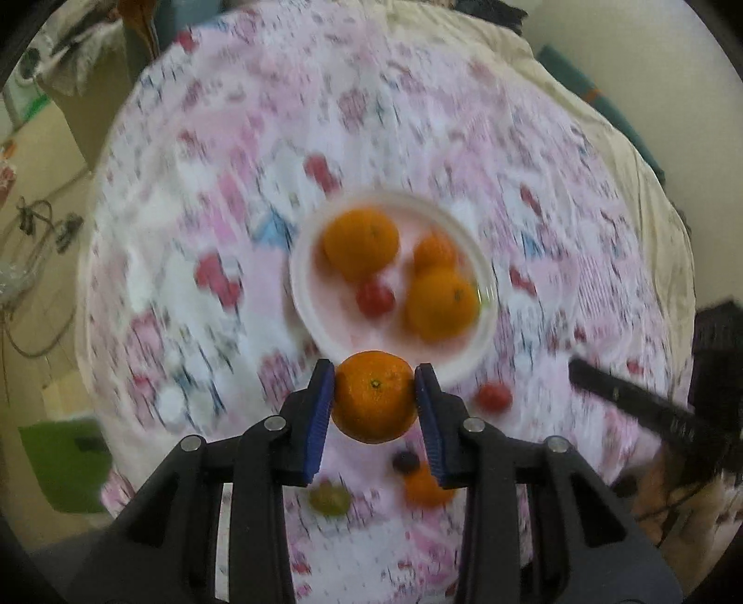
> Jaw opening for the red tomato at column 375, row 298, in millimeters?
roughly 30mm
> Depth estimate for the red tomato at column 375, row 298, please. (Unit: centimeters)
roughly 23.4cm
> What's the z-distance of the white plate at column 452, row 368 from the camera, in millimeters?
roughly 235mm
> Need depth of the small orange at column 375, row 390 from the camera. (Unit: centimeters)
roughly 11.3cm
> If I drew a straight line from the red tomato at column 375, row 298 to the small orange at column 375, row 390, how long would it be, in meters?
roughly 0.127m
